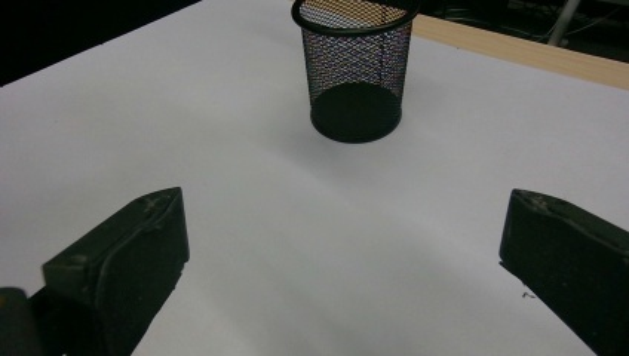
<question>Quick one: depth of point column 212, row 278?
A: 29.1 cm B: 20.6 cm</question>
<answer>B</answer>
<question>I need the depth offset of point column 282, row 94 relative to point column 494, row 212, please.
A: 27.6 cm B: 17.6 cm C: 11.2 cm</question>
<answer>C</answer>
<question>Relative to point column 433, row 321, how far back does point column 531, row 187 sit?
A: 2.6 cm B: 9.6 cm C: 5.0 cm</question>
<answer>C</answer>
